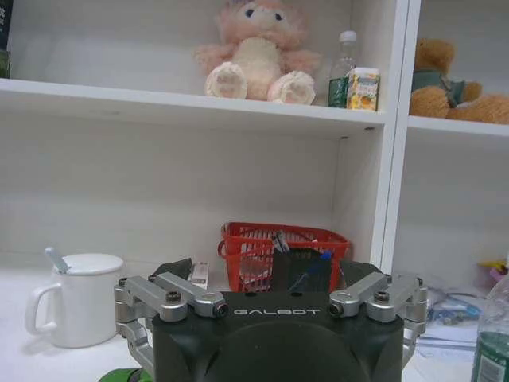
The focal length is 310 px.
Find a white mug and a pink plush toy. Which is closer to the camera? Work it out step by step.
White mug: at (80, 320), depth ≈ 37.1 cm
Pink plush toy: at (257, 64), depth ≈ 57.5 cm
Compare the depths: 37.1 < 57.5
Closer to the camera: white mug
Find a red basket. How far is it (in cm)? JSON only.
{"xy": [246, 247], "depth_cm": 56.2}
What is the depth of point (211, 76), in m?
0.51
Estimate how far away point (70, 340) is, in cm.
37.0
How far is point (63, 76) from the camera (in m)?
0.71
